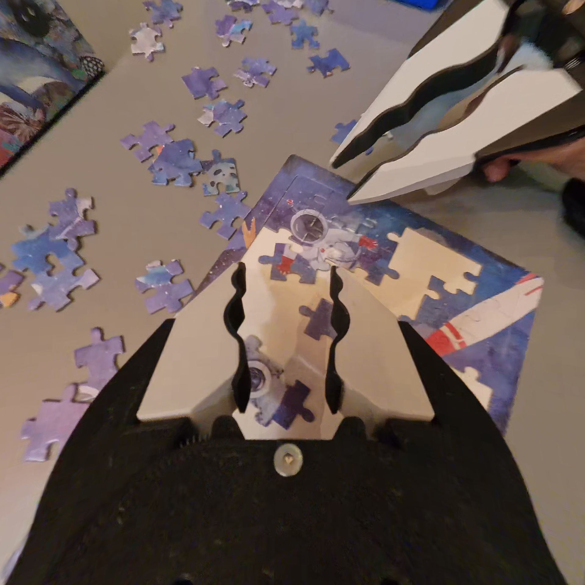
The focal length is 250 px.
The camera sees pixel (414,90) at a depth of 132 millimeters.
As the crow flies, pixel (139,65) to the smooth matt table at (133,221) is 154 millimeters.
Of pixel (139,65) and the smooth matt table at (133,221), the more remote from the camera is pixel (139,65).
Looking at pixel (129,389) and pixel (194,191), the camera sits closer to pixel (129,389).
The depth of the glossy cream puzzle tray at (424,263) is 181 millimeters.
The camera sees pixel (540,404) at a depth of 159 millimeters.
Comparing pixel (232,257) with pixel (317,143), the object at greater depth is pixel (317,143).
